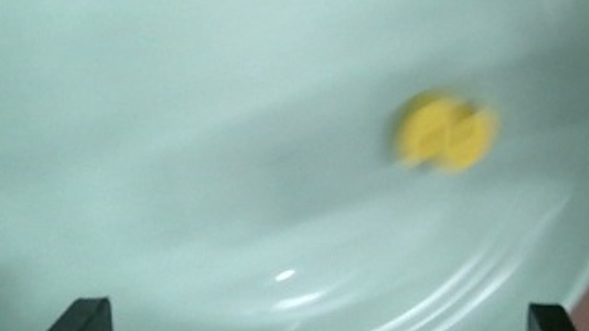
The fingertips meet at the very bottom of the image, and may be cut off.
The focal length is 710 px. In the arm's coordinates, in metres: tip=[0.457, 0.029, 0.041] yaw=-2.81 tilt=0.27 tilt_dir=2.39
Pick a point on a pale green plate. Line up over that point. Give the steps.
Pale green plate: pixel (114, 48)
Where the gripper would land: (313, 215)
Error right in the image: about -0.048 m
Error up in the image: about 0.056 m
Image right, in the arm's axes = (cos(yaw), sin(yaw)) = (cos(-2.81), sin(-2.81)) = (-0.946, -0.326)
Image up, in the arm's axes = (-sin(yaw), cos(yaw)) = (0.326, -0.946)
Move = error right * image right + error up * image up = -0.048 * (-0.946, -0.326) + 0.056 * (0.326, -0.946) = (0.064, -0.037) m
New position = tip + move = (0.457, 0.029) + (0.064, -0.037) = (0.521, -0.008) m
Length of the move = sqrt(0.064^2 + (-0.037)^2) = 0.074 m
Lined up before moving (within 0.02 m)? 0.074 >= 0.02, so no
